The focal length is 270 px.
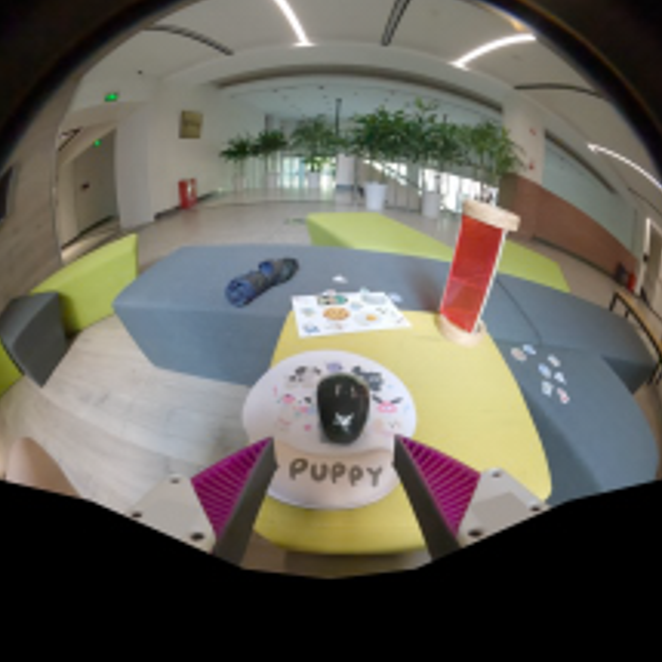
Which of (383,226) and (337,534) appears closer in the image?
(337,534)

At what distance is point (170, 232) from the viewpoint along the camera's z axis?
2.84m

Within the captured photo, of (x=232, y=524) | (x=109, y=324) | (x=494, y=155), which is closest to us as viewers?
(x=232, y=524)

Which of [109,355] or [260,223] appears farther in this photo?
[260,223]

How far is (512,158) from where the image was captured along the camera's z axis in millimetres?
2806

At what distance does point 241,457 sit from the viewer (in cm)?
12.2

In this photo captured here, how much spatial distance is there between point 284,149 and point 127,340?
225.74 inches

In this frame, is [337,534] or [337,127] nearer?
[337,534]

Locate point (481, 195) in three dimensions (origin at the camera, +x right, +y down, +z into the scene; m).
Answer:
(2.799, -2.527, 3.946)

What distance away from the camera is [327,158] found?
5.10 m

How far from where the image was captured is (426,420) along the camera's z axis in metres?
0.33

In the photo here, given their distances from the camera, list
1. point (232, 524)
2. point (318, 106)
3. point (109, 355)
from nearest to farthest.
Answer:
point (232, 524) → point (109, 355) → point (318, 106)

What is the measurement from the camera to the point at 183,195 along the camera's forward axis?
13.480ft

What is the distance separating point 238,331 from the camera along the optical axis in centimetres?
66.6

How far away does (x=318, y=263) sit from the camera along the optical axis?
841 mm

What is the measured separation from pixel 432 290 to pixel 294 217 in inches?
115.04

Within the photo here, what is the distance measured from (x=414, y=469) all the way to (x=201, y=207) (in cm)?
526.3

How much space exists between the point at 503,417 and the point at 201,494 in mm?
399

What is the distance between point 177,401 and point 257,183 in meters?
6.08

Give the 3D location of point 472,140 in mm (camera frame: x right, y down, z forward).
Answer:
(2144, -2901, 2831)

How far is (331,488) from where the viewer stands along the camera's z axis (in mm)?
235

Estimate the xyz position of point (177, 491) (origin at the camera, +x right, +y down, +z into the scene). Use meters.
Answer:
(-0.062, 0.065, 0.081)

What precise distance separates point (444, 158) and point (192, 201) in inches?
179.26
